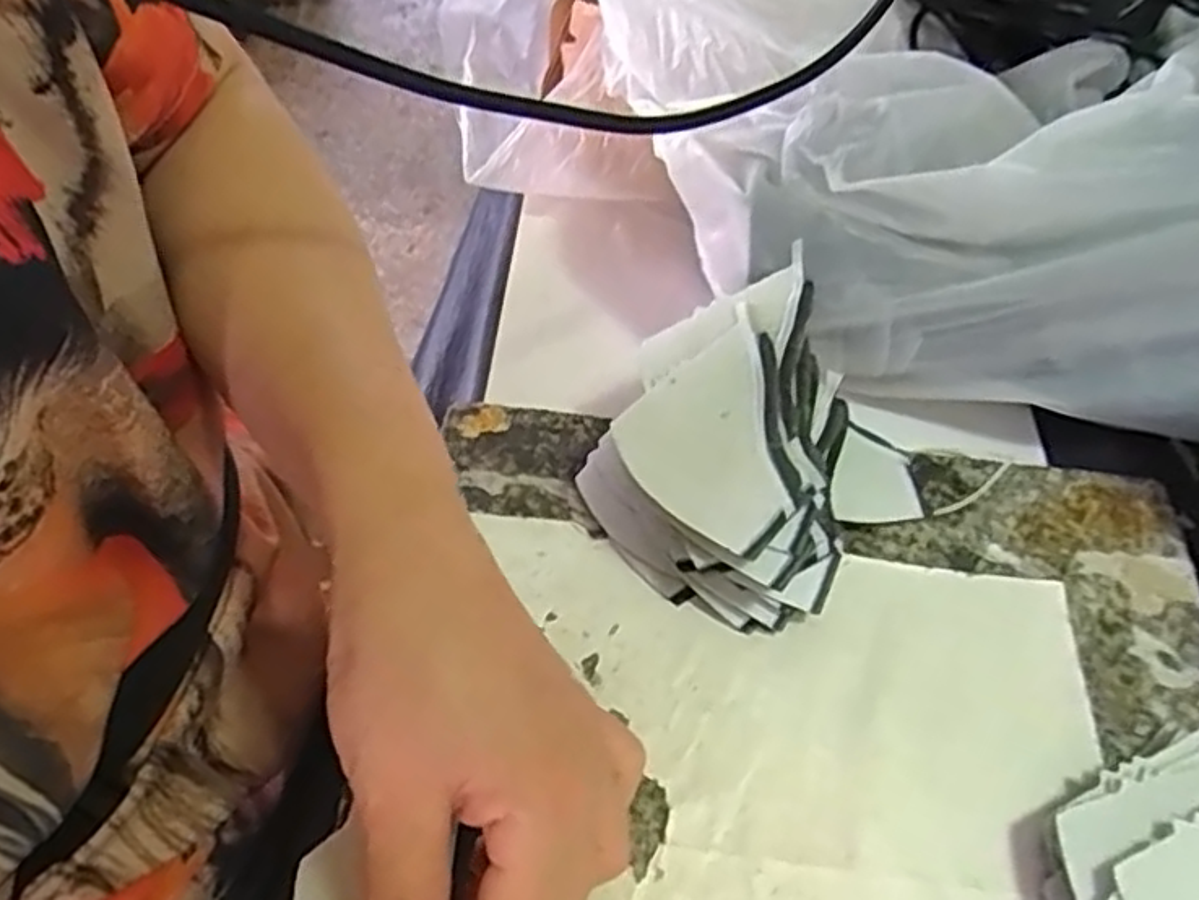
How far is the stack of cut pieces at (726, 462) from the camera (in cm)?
35.4
